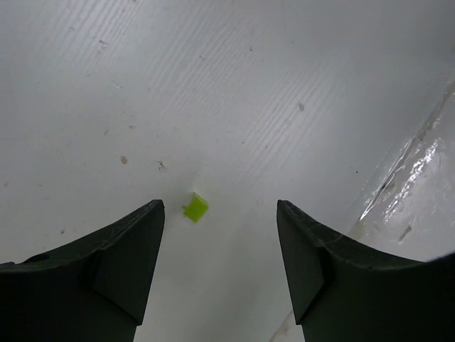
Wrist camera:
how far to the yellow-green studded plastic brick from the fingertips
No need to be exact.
77 millimeters
